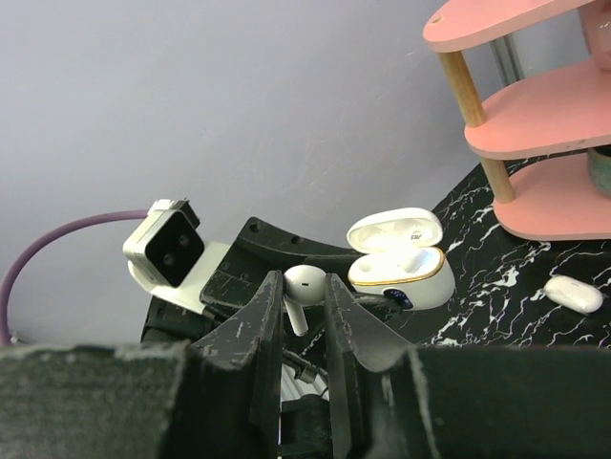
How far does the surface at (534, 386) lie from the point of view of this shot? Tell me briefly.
About 1.2 inches from the camera.
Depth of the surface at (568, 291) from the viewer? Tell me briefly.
19.6 inches, roughly.
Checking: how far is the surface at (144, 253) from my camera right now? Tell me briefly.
9.0 inches from the camera.
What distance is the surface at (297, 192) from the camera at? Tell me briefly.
Estimated at 27.5 inches.
